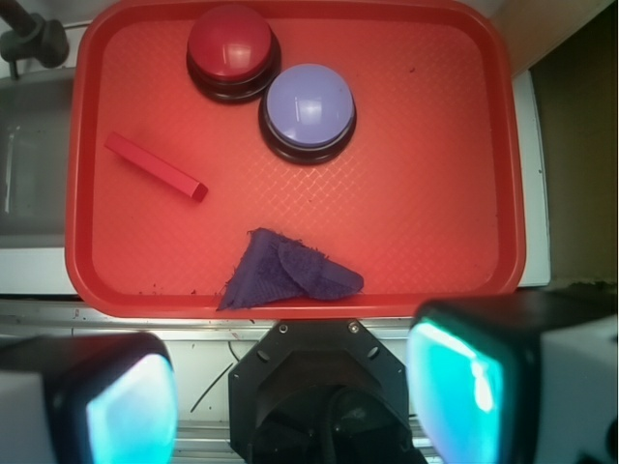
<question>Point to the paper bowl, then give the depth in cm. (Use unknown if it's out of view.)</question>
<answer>unknown</answer>
<question>Give the pixel coordinates of a crumpled blue-purple cloth. (Use unknown if it's out of view.)</question>
<answer>290,271</answer>
<question>Does this frame include the long narrow red block? Answer yes or no.</question>
<answer>yes</answer>
<question>Say the depth of the red button. Round it. (Use unknown if it's out of view.)</question>
<answer>26 cm</answer>
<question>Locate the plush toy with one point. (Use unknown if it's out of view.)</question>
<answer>unknown</answer>
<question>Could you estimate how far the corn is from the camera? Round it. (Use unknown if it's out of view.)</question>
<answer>unknown</answer>
